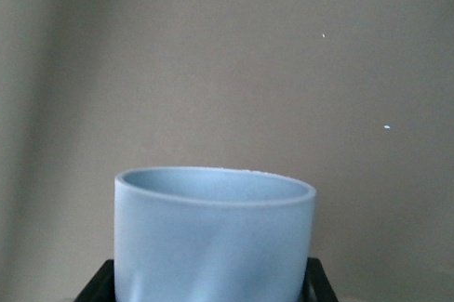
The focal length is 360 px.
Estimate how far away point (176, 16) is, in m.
0.524
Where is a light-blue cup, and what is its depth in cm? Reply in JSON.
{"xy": [212, 241], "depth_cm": 10.6}
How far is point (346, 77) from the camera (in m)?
0.501
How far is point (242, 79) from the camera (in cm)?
53.5
